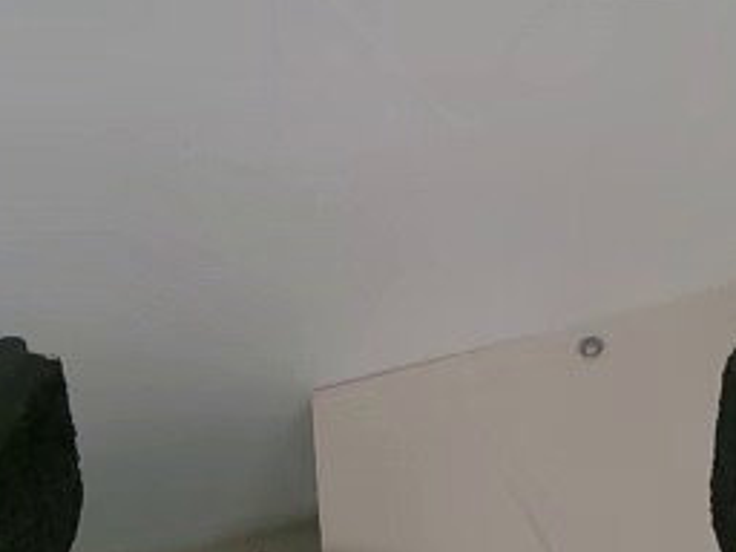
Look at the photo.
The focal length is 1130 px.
depth of point column 268, row 283
(Unit: millimeters) Approximately 625 millimetres.
Work out how far point column 283, row 455 is from the camera's viewpoint. (Unit: millimeters) 735 millimetres from the camera.
Depth check: is point column 294, row 472 in front of point column 421, row 76 from the camera's point of view? no
Any idea how far point column 622, row 171 is from point column 283, row 455? (Unit: millimeters) My estimate is 295 millimetres.
How far into the scene is point column 162, row 119, counting from the camera? (Unit: millimeters) 544 millimetres or so.
How far does the camera sit from point column 622, row 171? (Unit: millimeters) Estimated at 587 millimetres.
